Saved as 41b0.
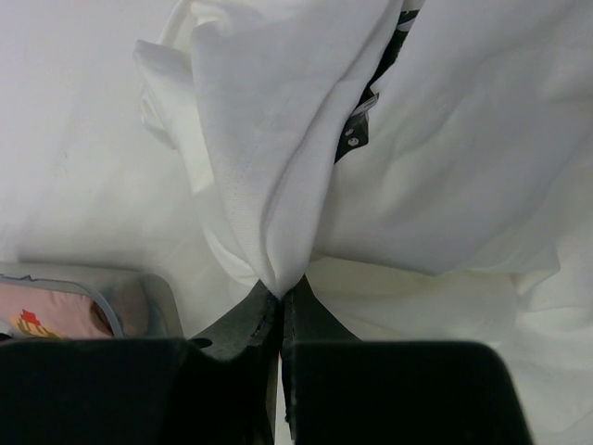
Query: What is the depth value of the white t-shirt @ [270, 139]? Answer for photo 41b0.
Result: Roughly 15.7cm from the viewpoint.
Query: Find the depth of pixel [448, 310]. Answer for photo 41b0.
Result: Depth: 22.4cm.
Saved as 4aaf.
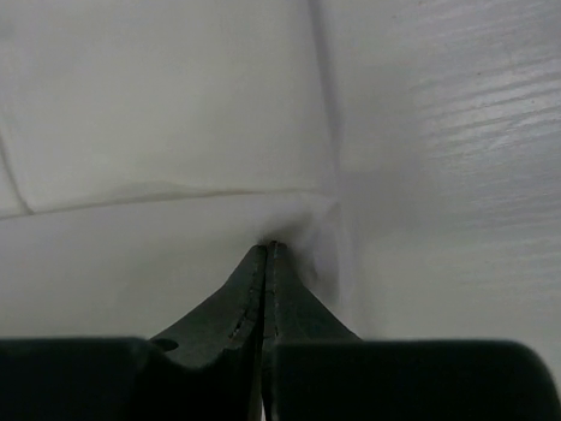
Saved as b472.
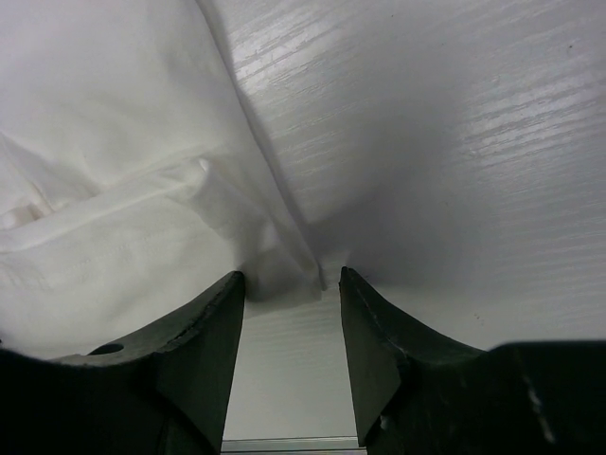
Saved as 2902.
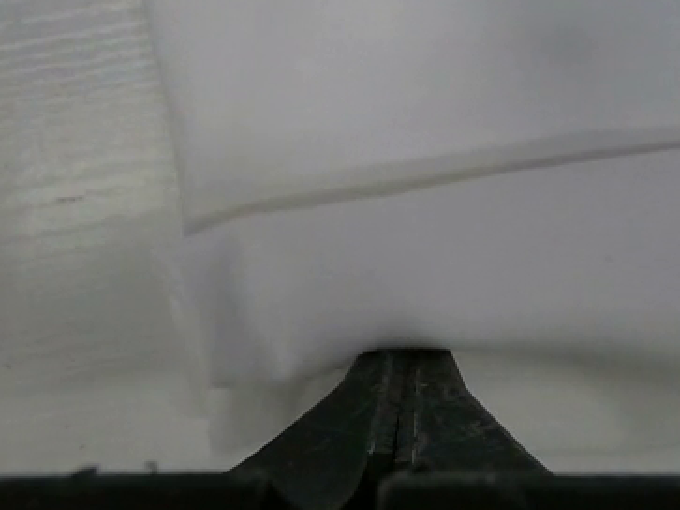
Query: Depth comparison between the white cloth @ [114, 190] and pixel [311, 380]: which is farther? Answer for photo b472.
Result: Pixel [311, 380] is more distant.
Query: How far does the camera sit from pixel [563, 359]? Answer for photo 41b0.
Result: About 20.6cm from the camera.
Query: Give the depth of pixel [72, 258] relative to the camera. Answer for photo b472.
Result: The depth is 18.0cm.
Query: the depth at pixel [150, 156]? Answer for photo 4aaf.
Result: Maybe 15.4cm.
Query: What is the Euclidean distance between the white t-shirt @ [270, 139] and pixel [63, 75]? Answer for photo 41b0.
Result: They're about 33.0cm apart.
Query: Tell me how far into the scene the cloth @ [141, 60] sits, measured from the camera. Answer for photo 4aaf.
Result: The depth is 13.9cm.
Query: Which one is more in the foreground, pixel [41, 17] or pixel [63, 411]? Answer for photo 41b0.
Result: It looks like pixel [63, 411] is nearer.
